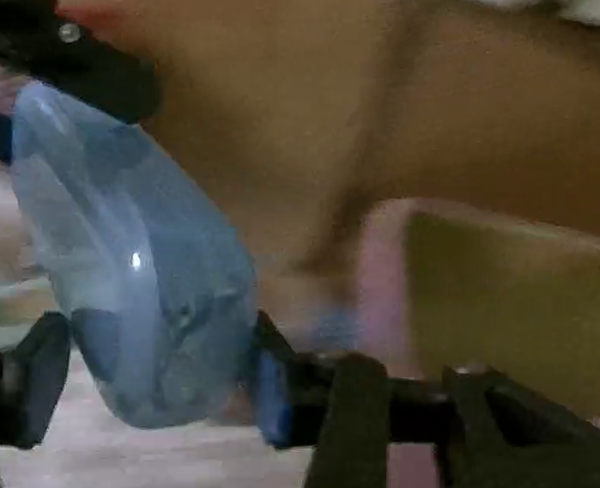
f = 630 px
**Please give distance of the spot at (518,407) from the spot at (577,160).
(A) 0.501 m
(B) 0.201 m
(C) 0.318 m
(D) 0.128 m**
(A)

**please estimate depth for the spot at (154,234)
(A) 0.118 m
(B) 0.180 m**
(A)

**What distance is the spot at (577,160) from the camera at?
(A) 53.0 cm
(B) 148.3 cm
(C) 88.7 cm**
(A)

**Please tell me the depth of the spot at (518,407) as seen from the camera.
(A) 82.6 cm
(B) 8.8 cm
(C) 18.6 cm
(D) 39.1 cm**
(B)

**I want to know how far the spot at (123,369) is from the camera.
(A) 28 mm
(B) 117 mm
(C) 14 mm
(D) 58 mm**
(B)

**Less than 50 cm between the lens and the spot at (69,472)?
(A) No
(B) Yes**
(B)

